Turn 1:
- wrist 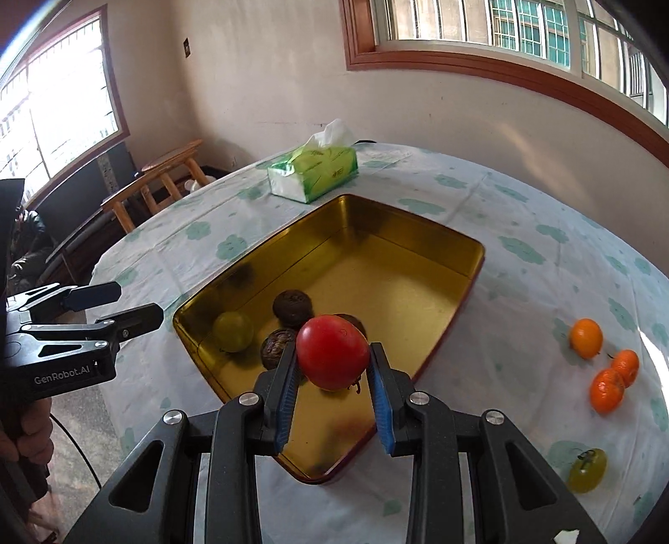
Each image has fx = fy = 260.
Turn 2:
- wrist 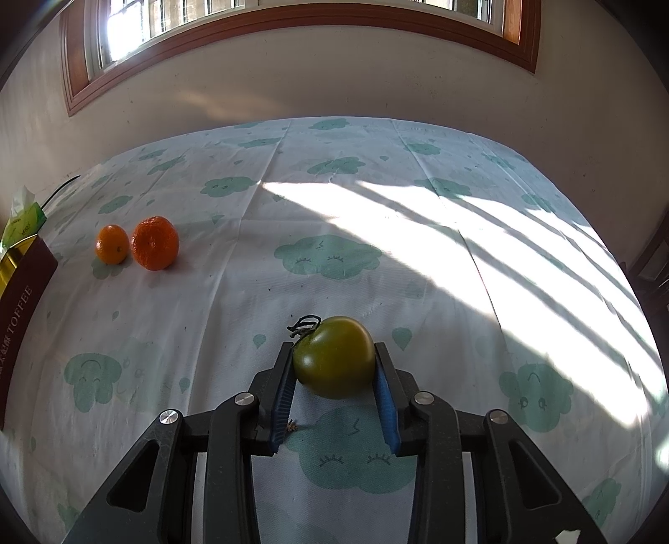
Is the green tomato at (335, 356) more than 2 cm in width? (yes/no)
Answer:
yes
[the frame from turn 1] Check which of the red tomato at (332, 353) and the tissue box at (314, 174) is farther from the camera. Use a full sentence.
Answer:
Comparing the red tomato at (332, 353) with the tissue box at (314, 174), the object at greater depth is the tissue box.
